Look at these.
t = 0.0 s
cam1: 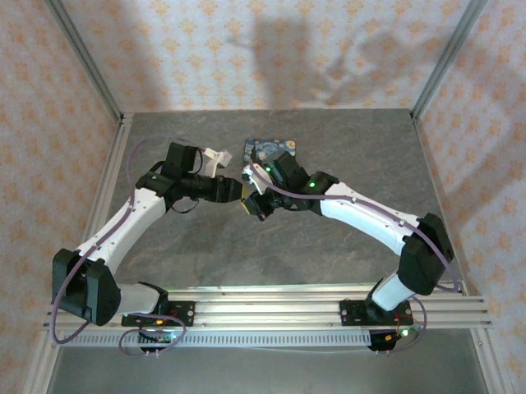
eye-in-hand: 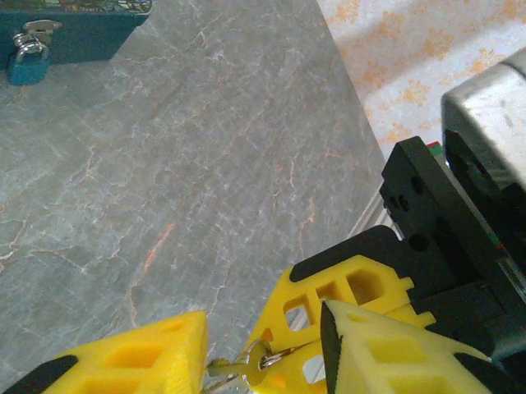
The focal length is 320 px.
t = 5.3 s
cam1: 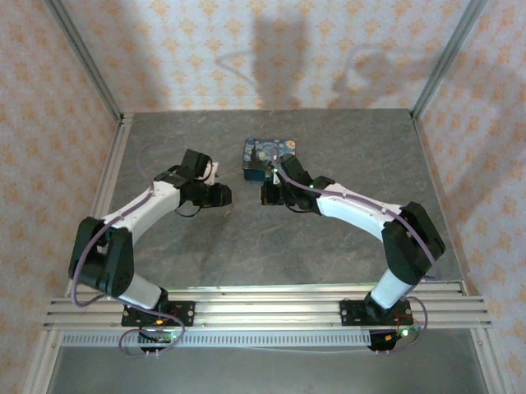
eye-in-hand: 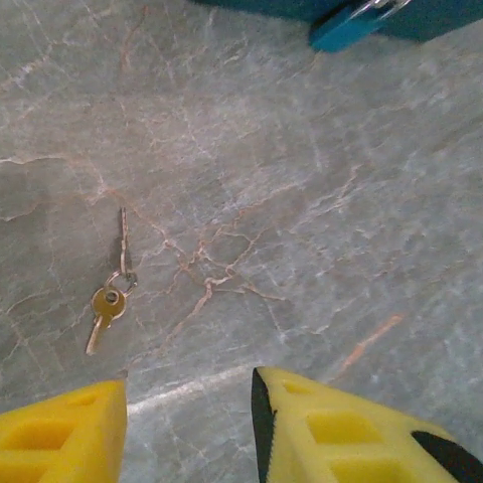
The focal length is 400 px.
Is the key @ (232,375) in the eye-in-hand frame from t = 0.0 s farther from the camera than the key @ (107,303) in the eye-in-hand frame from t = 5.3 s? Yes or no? no
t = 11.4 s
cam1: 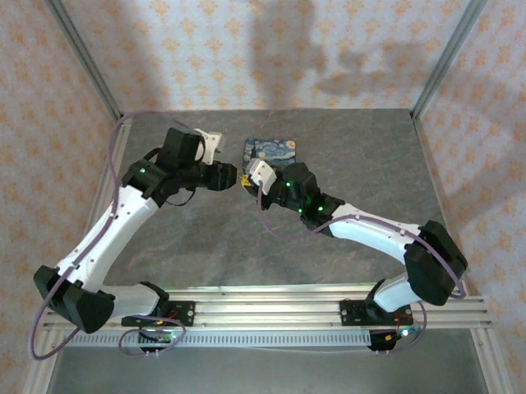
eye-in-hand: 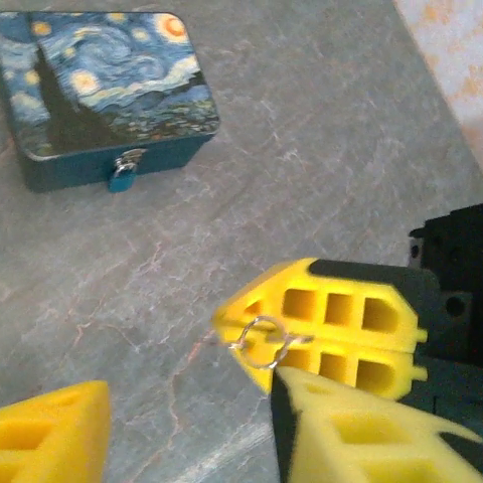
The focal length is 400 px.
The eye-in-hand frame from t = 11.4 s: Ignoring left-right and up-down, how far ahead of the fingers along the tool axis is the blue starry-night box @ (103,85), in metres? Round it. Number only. 0.28
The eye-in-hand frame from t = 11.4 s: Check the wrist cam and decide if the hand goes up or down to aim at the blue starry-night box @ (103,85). up
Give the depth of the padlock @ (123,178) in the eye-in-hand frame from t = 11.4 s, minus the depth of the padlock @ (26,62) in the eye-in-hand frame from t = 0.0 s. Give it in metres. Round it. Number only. 0.14
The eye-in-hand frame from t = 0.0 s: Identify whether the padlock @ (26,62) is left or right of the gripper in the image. left
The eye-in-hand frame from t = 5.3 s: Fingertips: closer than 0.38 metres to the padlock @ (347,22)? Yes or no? yes
